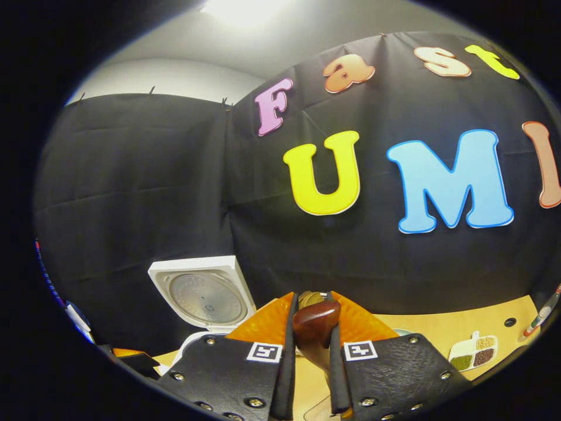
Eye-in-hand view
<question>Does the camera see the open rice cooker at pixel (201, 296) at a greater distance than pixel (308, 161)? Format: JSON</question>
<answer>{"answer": false}</answer>
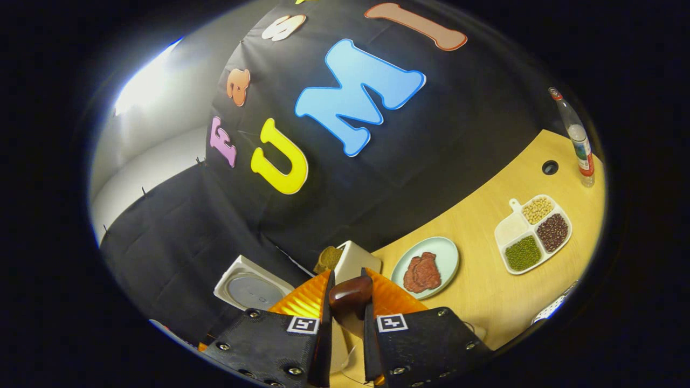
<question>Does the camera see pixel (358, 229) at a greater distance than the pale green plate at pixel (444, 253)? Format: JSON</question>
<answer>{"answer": true}</answer>
